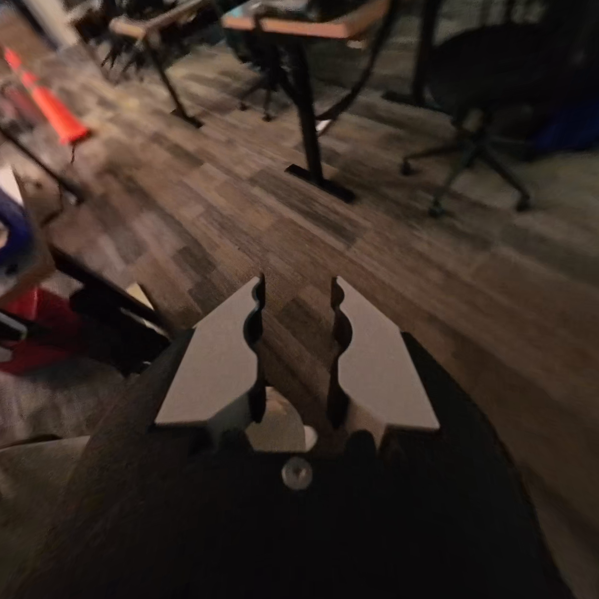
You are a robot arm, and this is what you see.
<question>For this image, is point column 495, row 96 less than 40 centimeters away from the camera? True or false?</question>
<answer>False</answer>
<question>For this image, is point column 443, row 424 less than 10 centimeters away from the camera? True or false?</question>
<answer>True</answer>
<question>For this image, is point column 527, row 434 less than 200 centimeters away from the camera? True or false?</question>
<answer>True</answer>
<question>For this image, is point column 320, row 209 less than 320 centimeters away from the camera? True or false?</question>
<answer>True</answer>
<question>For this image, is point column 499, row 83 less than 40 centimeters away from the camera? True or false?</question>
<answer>False</answer>
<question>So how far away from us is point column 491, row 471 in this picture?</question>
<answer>5.4 centimeters</answer>
